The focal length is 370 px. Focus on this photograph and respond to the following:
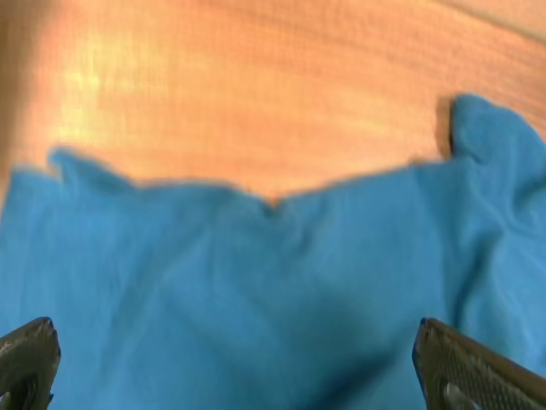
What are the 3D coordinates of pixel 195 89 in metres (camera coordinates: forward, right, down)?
(0.286, -0.062, -0.091)

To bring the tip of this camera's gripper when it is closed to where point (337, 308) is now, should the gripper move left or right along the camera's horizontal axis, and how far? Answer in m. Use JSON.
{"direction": "right", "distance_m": 0.062}

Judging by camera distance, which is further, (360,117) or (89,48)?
(360,117)

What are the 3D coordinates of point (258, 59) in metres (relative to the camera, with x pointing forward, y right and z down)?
(0.316, -0.013, -0.124)

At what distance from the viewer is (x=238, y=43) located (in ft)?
1.017

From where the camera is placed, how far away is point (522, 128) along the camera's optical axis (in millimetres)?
434

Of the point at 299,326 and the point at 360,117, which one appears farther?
the point at 360,117

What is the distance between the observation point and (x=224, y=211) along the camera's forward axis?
280mm

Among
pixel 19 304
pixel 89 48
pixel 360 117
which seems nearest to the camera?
pixel 19 304

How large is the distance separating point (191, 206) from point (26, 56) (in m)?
0.152

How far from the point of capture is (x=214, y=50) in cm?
29.9

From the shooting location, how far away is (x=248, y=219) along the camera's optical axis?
11.30 inches

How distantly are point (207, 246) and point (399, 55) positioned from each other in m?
0.283

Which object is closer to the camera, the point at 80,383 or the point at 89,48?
the point at 80,383

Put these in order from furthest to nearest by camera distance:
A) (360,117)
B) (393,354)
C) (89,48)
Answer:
(360,117) → (393,354) → (89,48)

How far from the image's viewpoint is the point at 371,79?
368 mm

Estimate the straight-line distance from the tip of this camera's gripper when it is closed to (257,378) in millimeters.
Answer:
197

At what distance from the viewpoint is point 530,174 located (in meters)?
0.446

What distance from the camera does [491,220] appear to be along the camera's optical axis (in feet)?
1.340

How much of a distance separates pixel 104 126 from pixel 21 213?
7.9cm

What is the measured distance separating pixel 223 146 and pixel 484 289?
29.6 centimetres

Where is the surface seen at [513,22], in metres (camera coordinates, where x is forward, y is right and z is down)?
(0.472, 0.290, -0.221)

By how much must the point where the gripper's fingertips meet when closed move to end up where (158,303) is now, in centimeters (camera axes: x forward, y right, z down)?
(15.2, -6.9, 3.4)

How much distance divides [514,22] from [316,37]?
288 mm

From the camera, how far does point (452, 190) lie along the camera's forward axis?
38.9 centimetres

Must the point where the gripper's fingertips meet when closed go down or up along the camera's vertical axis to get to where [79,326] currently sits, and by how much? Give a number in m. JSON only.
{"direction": "down", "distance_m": 0.043}

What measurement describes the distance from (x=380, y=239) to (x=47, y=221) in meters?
0.267
